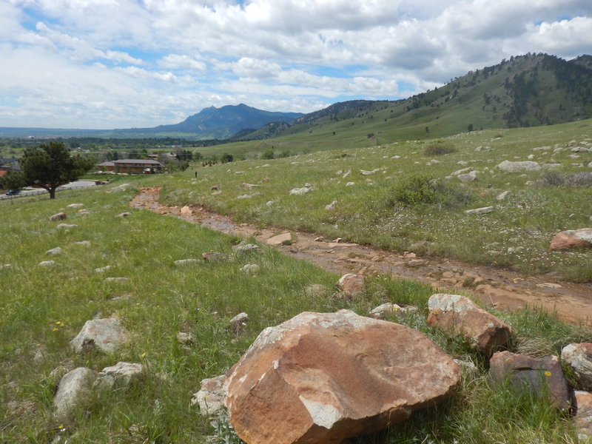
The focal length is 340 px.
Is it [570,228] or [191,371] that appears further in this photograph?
[570,228]

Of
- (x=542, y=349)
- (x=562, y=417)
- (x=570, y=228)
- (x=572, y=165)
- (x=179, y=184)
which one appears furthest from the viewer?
(x=179, y=184)

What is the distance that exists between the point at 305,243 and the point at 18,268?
8121mm

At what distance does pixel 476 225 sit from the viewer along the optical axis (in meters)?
11.1

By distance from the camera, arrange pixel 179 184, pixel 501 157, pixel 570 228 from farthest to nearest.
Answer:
pixel 179 184 → pixel 501 157 → pixel 570 228

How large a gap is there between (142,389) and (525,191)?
14667 mm

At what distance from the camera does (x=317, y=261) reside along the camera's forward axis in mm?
10188

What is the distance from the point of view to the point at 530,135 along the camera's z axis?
41.6 meters

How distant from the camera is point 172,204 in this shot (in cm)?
2184

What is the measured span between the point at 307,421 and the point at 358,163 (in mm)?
26548

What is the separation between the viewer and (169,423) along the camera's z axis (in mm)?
3523

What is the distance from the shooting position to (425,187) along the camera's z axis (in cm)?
1372

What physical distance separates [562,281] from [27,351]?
10393 millimetres

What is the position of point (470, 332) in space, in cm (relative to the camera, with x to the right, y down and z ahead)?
(230, 146, 448)

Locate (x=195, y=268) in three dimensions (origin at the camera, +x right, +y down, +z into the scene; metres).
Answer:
(-2.53, 1.19, 8.55)

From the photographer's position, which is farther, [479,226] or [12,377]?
[479,226]

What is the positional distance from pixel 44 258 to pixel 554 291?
507 inches

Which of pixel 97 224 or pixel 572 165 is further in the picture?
pixel 572 165

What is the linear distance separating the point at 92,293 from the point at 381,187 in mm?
13393

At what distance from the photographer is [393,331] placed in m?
4.08

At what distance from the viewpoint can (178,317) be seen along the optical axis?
5.82 meters

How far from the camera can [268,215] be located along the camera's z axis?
15523 millimetres

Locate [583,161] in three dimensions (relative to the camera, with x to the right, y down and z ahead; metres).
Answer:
(15.71, -3.30, 18.53)
